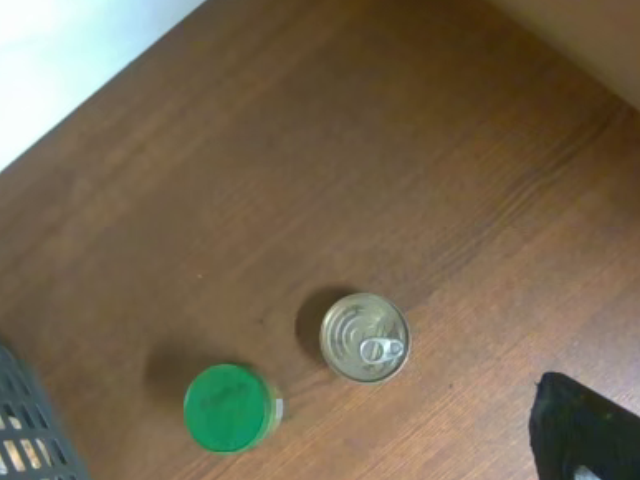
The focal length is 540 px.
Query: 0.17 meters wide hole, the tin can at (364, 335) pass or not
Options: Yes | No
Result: Yes
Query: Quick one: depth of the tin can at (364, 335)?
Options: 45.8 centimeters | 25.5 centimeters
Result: 45.8 centimeters
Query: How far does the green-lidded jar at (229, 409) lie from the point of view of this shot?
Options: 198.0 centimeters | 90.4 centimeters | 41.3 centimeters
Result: 41.3 centimeters
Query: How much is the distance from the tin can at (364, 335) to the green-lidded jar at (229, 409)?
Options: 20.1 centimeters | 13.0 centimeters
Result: 13.0 centimeters
